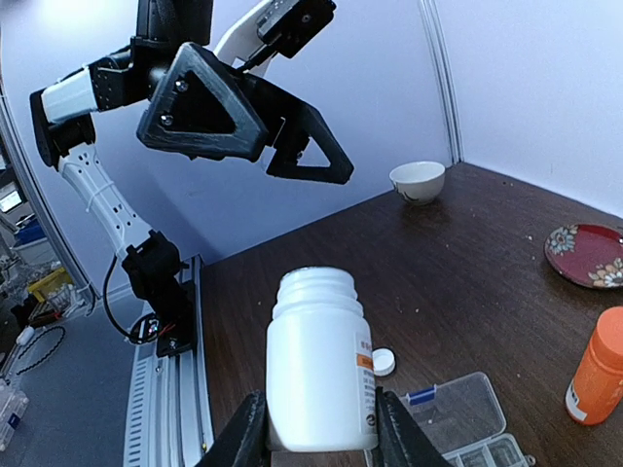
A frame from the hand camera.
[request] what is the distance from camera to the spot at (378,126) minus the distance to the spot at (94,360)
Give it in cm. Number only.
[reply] 29.6
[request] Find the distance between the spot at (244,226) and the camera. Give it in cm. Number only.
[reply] 74.3
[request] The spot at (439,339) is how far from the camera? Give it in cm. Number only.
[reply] 35.4
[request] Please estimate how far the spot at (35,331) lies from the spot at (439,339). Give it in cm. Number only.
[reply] 90.1
